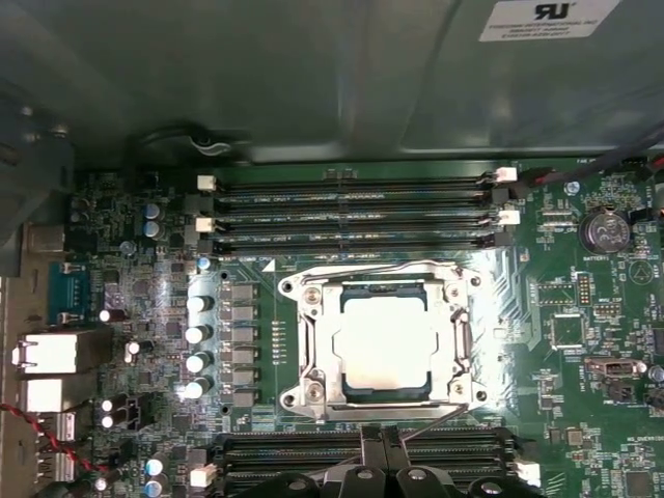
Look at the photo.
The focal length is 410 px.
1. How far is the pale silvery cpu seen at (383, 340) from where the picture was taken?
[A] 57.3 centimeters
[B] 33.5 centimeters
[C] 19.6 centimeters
C
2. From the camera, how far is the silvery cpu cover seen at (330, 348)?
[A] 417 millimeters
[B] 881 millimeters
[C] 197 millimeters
C
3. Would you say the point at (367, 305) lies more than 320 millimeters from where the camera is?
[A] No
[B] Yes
A
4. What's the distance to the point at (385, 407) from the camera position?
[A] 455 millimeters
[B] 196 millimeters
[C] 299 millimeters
B
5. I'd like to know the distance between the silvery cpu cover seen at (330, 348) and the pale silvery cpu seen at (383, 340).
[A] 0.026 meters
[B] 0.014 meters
A
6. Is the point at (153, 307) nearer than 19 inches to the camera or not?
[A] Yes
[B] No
A
